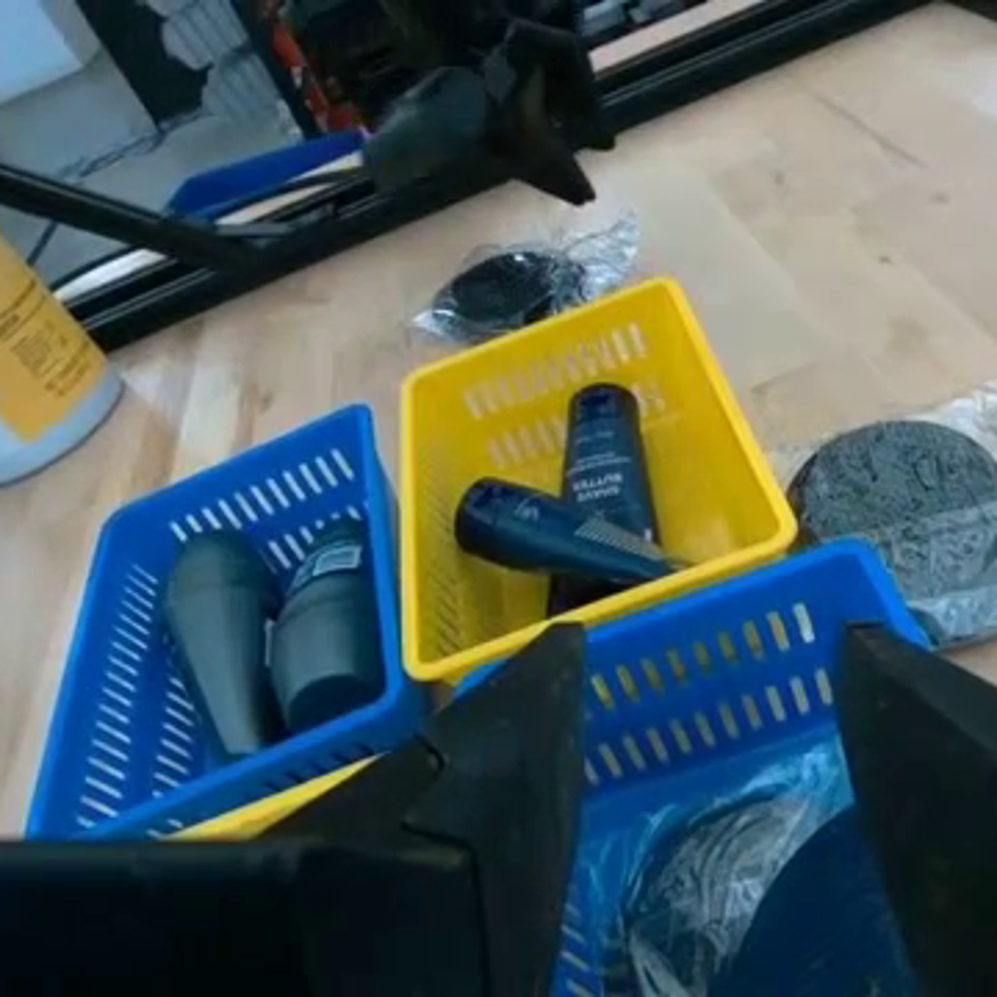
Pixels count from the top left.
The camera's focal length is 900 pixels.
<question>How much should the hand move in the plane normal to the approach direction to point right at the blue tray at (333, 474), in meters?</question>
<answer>It's 0.125 m left and 0.057 m down.</answer>
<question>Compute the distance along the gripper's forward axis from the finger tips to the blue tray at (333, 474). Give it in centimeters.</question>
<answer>Approx. 23.9 cm.</answer>
